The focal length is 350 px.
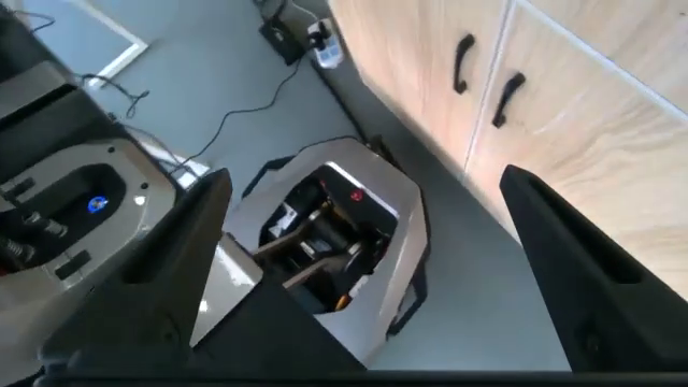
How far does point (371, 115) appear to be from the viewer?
117.7 cm

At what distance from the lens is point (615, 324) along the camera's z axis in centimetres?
7.4

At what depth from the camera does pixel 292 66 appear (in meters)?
1.174

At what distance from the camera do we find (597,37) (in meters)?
0.263

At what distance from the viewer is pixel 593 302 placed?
0.264 ft

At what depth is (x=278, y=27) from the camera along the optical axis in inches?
46.35

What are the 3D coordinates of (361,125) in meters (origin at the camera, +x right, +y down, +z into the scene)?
(0.058, -0.221, 1.174)

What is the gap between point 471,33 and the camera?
0.399 m

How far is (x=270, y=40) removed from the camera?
3.880ft

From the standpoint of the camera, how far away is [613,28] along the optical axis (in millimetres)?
245

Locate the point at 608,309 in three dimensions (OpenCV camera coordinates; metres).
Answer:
(0.057, 0.025, 0.075)

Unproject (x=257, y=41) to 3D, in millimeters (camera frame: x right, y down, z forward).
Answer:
(-302, -525, 1226)
